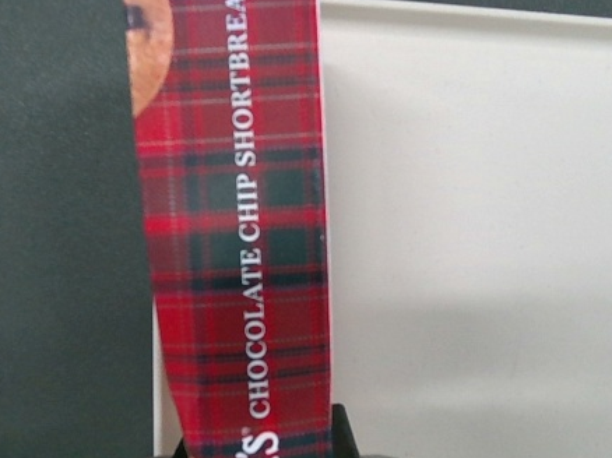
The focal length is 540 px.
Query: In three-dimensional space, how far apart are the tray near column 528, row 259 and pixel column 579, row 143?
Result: 2.1 inches
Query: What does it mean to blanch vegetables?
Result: Boil briefly, then cool in ice water
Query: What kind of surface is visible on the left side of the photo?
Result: A plain, dark surface
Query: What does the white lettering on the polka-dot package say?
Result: The package has a tartan pattern rather than polka dots, and its visible lettering includes "CHOCOLATE CHIP".
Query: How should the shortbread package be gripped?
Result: Gently, so the contents don't break
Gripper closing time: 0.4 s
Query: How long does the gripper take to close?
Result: 0.4 seconds
